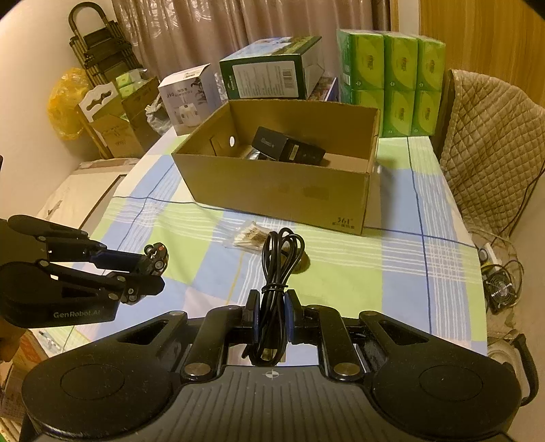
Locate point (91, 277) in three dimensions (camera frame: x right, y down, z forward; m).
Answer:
(-0.121, 0.029, 0.138)

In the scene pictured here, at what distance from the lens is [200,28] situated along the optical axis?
121.2 cm

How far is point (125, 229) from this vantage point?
0.50 metres

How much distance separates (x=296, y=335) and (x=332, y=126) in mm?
479

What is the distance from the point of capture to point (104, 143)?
1.27 metres

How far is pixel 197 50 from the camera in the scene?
1.36m

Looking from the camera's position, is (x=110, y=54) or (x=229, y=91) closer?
(x=229, y=91)

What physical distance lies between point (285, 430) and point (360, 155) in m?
0.55

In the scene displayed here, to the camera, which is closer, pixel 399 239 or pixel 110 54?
pixel 399 239

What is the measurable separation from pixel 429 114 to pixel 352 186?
0.41 m

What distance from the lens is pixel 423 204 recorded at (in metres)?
0.41

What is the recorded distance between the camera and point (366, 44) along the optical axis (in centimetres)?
38.1

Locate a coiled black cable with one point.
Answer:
(278,272)

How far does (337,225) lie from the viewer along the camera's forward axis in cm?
39.8

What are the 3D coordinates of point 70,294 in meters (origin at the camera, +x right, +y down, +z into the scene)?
(-0.122, 0.036, 0.116)

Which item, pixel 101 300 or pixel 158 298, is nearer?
pixel 101 300

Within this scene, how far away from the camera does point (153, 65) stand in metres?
1.51

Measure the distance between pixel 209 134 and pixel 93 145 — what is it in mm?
1443
